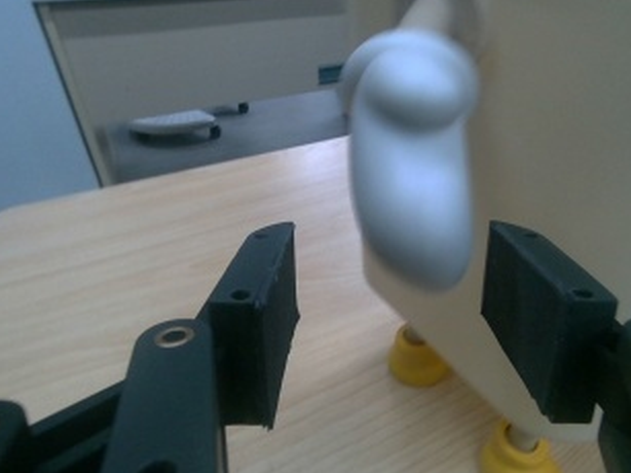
### What's the distance from my viewpoint to pixel [179, 243]? Answer in centimeters. No need to be exact. Answer in JSON.
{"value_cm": 40}

### how far between pixel [179, 243] and pixel [114, 33]
Answer in centimeters. No need to be exact. Answer in JSON.
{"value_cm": 115}

### What is the Euclidean distance between pixel [109, 17] and pixel [553, 194]? Answer in centimeters. No need to be exact. Answer in JSON.
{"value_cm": 143}

### What's the straight distance from pixel [506, 163] over to pixel [521, 237]? Answer in centimeters. No need to be exact. Answer in JSON.
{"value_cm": 7}

### What's the camera depth reading for pixel [114, 33]? Answer in centimeters. No need to be exact. Answer in JSON.
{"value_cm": 129}

### What's nearer the camera in this picture, pixel [109, 17] or pixel [537, 445]? Answer in JSON.
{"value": "pixel [537, 445]"}

### Would you say pixel [553, 194] sits under 9 centimeters away from the camera? Answer in JSON.
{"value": false}

### Camera distance of pixel [521, 237]? Answer in centimeters. No need to be exact. Answer in JSON.
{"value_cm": 9}

